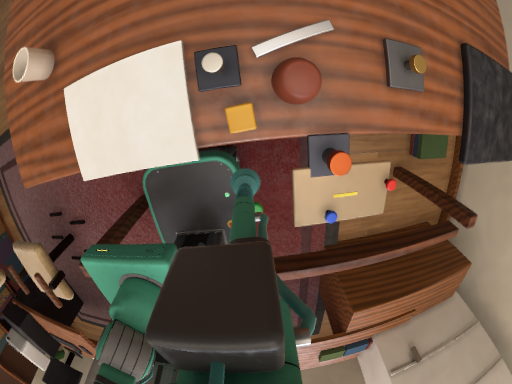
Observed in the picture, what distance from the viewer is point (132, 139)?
1.211ft

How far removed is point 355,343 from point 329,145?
1329 mm

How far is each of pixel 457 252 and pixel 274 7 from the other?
181.5 centimetres

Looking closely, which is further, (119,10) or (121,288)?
(121,288)

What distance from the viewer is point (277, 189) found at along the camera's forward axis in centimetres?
122.6

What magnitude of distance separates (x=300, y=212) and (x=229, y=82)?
0.992 ft

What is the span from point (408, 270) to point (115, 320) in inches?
58.28

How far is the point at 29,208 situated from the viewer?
4.022 ft

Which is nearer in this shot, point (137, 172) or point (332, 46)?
point (332, 46)

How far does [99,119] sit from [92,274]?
42.6 centimetres

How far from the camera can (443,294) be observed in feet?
3.126

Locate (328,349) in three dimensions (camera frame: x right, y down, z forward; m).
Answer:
(0.459, 0.996, 1.011)

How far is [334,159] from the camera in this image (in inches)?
13.52

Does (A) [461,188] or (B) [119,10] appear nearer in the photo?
(B) [119,10]

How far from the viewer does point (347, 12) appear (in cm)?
28.4

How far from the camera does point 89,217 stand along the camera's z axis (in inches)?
50.12

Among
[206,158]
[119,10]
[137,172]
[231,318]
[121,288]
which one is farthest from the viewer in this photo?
[137,172]

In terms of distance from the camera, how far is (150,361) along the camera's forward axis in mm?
292

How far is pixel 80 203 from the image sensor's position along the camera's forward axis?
1222 millimetres

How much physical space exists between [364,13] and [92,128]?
63.5 cm

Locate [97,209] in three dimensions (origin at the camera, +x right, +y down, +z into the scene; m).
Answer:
(-1.177, 0.130, 1.246)

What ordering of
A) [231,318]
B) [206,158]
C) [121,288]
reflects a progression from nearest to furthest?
[231,318] < [121,288] < [206,158]

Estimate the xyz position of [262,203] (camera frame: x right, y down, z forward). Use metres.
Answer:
(0.039, 0.069, 1.260)
